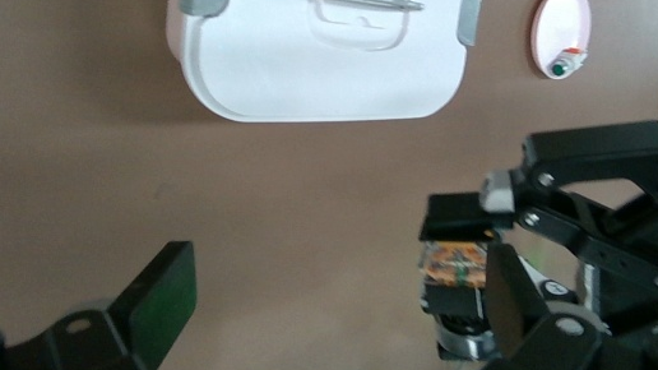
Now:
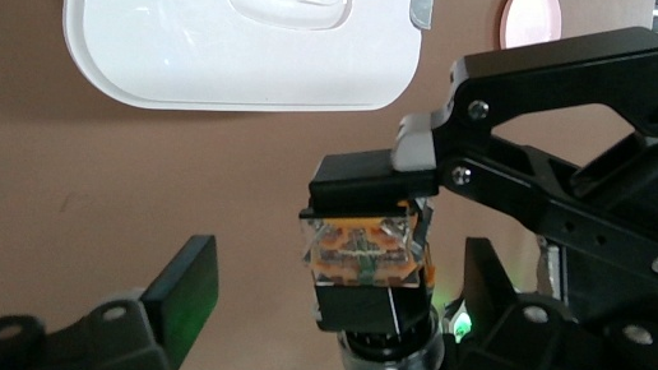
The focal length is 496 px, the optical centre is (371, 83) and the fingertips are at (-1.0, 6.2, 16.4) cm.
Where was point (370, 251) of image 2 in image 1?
[465, 262]
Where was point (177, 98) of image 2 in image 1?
[267, 113]
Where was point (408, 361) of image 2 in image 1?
[484, 336]
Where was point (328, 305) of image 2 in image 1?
[433, 297]
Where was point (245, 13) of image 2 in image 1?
[321, 39]
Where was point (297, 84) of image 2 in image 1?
[361, 98]
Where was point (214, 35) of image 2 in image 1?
[297, 59]
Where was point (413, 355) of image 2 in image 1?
[488, 332]
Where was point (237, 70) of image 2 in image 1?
[314, 88]
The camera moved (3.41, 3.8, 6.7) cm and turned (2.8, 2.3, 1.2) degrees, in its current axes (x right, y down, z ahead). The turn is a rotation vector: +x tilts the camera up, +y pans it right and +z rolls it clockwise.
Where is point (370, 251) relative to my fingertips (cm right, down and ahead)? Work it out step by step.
Same point in image 1: (465, 262)
Lens distortion: small
Without the rotation = (465, 262) rotated by (-2.8, -2.3, -1.2) degrees = (450, 287)
Shift in x = 450 − 370 = 80 px
Pixels from centre = 450 − 371 = 79 px
Depth = (focal length × move right − pixels from centre × move ahead) / shift = (496 × 3.41 − 79 × 6.7) / 80 = (1691.36 − 529.3) / 80 = 1162.06 / 80 = 14.5 cm
Right of the camera = (x − centre x) × depth / focal length = (370 − 371) × 14.5 / 496 = 0.0 cm
Down from the camera = (y − centre y) × depth / focal length = (251 − 83) × 14.5 / 496 = 4.9 cm
From the fingertips = (right, down, depth) − fingertips = (0.0, 4.9, 14.5) − (-1.0, 6.2, 16.4) = (1.0, -1.3, -1.9) cm
Between the fingers? maybe
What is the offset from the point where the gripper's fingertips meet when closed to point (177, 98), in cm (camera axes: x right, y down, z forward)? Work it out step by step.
Same point in image 1: (267, 113)
Lens distortion: small
Without the rotation = (267, 113) rotated by (-2.8, -2.3, -1.2) degrees = (246, 140)
Shift in x = 246 − 177 = 69 px
Pixels from centre = 246 − 371 = -125 px
Depth = (focal length × move right − pixels from centre × move ahead) / shift = (496 × 3.41 − (-125) × 6.7) / 69 = (1691.36 − (-837.5)) / 69 = 2528.86 / 69 = 36.7 cm
Right of the camera = (x − centre x) × depth / focal length = (177 − 371) × 36.7 / 496 = -14.4 cm
Down from the camera = (y − centre y) × depth / focal length = (98 − 83) × 36.7 / 496 = 1.1 cm
From the fingertips = (right, down, depth) − fingertips = (-14.4, 1.1, 36.7) − (-1.0, 6.2, 16.4) = (-13.4, -5.1, 20.3) cm
Between the fingers? no
